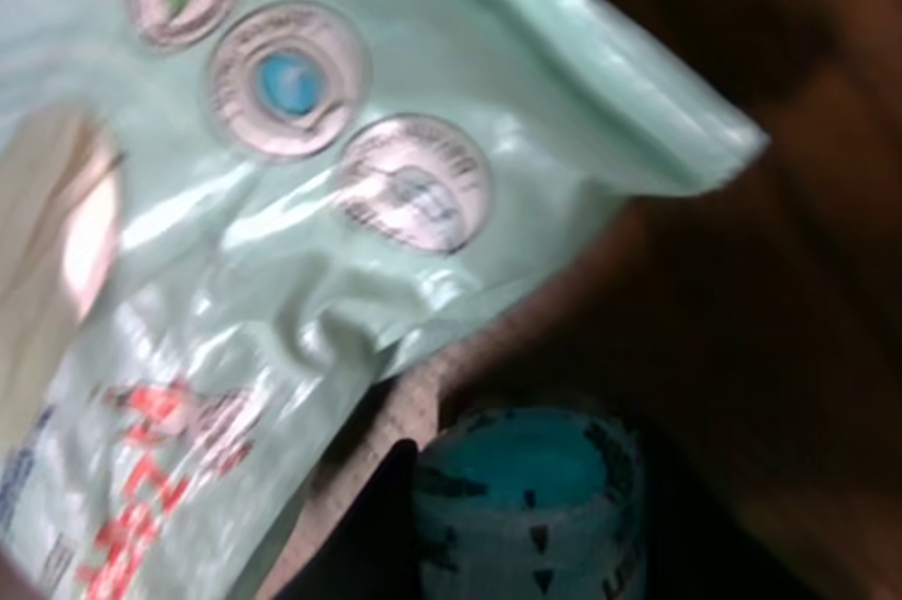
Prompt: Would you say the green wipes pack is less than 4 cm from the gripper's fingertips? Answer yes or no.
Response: No.

